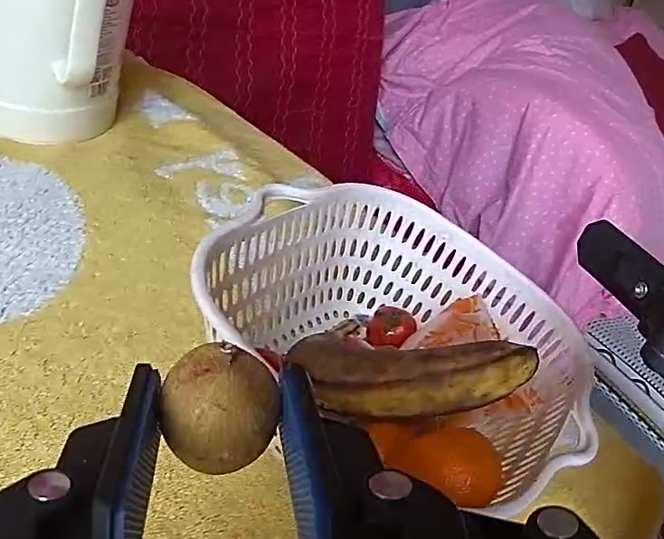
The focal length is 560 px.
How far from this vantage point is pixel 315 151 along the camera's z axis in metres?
1.22

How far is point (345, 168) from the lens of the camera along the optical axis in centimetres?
130.9

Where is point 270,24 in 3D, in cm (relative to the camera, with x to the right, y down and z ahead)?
(-10.7, -48.2, 102.0)

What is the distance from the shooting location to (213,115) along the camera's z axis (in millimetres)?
497

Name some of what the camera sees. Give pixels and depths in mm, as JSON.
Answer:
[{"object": "banana", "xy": [414, 379], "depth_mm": 218}, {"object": "brown fruit", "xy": [219, 408], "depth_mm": 106}, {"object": "basket", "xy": [315, 239], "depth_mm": 292}]

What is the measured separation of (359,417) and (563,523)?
6.17 inches

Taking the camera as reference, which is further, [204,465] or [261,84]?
[261,84]

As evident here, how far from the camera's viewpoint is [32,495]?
0.07 m

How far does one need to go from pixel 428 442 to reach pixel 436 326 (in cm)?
8.3

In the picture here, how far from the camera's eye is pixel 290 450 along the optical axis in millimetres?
104

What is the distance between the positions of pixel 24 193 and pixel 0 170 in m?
0.04

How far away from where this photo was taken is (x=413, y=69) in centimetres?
139.0

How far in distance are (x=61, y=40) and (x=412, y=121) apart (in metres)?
1.11

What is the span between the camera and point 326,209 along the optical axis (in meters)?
0.29

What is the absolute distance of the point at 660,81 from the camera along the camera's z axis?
1.64m

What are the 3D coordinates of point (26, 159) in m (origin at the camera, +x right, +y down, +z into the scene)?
(-0.206, -0.075, 0.333)

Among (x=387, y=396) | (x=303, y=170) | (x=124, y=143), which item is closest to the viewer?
(x=387, y=396)

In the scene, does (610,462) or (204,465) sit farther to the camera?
(610,462)
